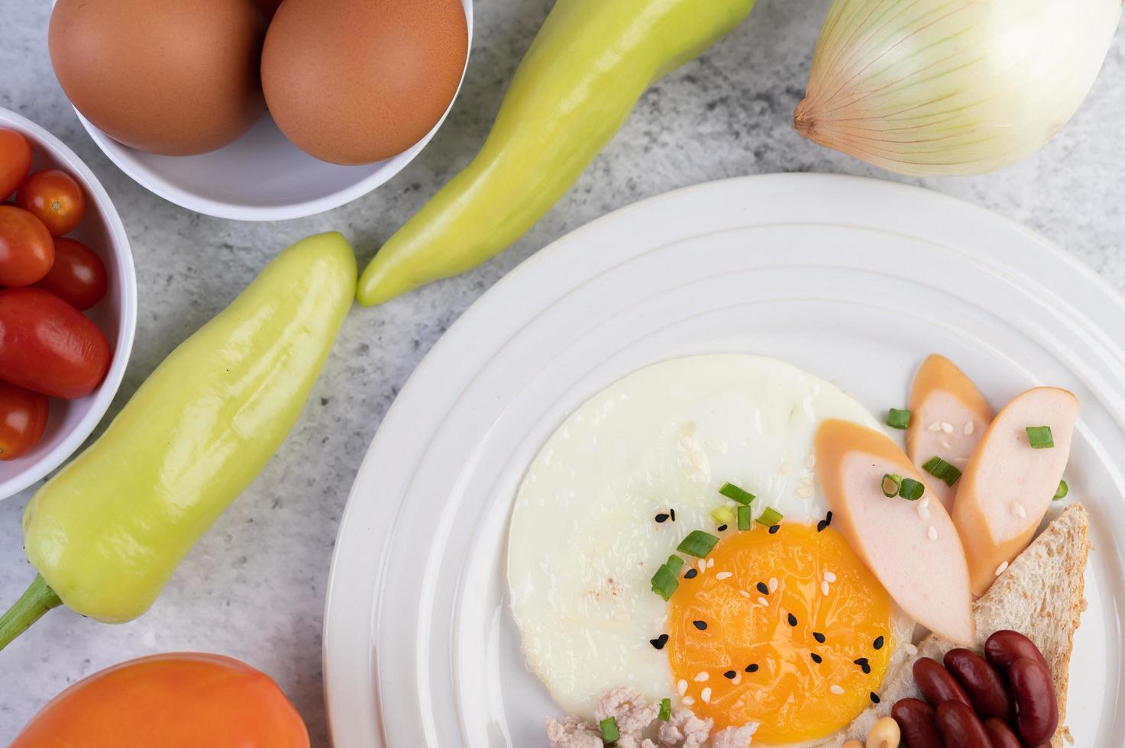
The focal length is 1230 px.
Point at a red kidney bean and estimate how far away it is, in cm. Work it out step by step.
Location: (1034, 700)
Opposite edges: (1026, 657), (1041, 741)
Size in pixels = √((1041 - 1026)² + (741 - 657)²) = 85 px
Real size ≈ 1.7 cm
Depth = focal length × real size / size in pixels = 1230 × 1.7 / 85 = 24.6 cm
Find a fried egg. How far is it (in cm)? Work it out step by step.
Location: (723, 601)
Opposite edges: (575, 412), (845, 726)
Size in pixels = √((845 - 575)² + (726 - 412)²) = 414 px
Real size ≈ 8.6 cm
Depth = focal length × real size / size in pixels = 1230 × 8.6 / 414 = 25.6 cm
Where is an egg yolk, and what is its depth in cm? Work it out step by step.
Location: (780, 633)
Opposite edges: (667, 645), (890, 622)
Size in pixels = √((890 - 667)² + (645 - 622)²) = 224 px
Real size ≈ 4.6 cm
Depth = focal length × real size / size in pixels = 1230 × 4.6 / 224 = 25.3 cm
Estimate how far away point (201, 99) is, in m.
0.22
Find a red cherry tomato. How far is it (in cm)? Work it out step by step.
Location: (75, 275)
Opposite edges: (59, 237), (90, 306)
Size in pixels = √((90 - 59)² + (306 - 237)²) = 76 px
Real size ≈ 1.5 cm
Depth = focal length × real size / size in pixels = 1230 × 1.5 / 76 = 24.3 cm
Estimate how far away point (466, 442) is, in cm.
25.5
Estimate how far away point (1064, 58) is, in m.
0.23
